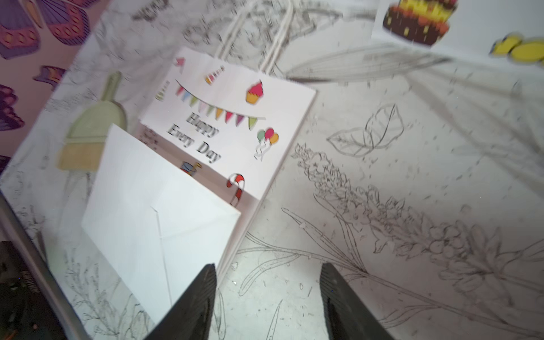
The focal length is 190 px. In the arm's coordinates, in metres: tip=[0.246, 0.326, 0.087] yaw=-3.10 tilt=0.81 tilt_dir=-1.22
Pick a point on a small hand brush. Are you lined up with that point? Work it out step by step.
Small hand brush: at (85, 137)
Where the gripper would land, going straight down: (296, 256)
Offset right in the picture ≈ -0.317 m
Offset up in the picture ≈ 0.145 m
Picture right, in the arm's axes = (cos(yaw), sin(yaw)) = (cos(-3.10), sin(-3.10)) = (-0.999, -0.042)
Picture up, in the arm's axes = (-sin(yaw), cos(yaw)) = (0.042, -0.999)
Move = offset right · picture right + offset up · picture up = -0.317 · (-0.999, -0.042) + 0.145 · (0.042, -0.999) = (0.323, -0.132) m
New position = tip + move = (0.246, 0.326) + (0.323, -0.132) = (0.569, 0.194) m
Length of the move = √(0.323² + (-0.132)²) = 0.349 m
Lined up (within 0.02 m)? 0.349 ≥ 0.02, so no
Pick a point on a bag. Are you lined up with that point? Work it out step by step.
Bag: at (223, 115)
Where the gripper would land, going straight down: (296, 256)
Offset right in the picture ≈ -0.081 m
Offset up in the picture ≈ 0.143 m
Picture right, in the arm's axes = (cos(yaw), sin(yaw)) = (cos(-3.10), sin(-3.10)) = (-0.999, -0.042)
Picture up, in the arm's axes = (-sin(yaw), cos(yaw)) = (0.042, -0.999)
Move = offset right · picture right + offset up · picture up = -0.081 · (-0.999, -0.042) + 0.143 · (0.042, -0.999) = (0.087, -0.139) m
New position = tip + move = (0.246, 0.326) + (0.087, -0.139) = (0.333, 0.187) m
Length of the move = √(0.087² + (-0.139)²) = 0.164 m
Lined up (within 0.02 m)? 0.164 ≥ 0.02, so no
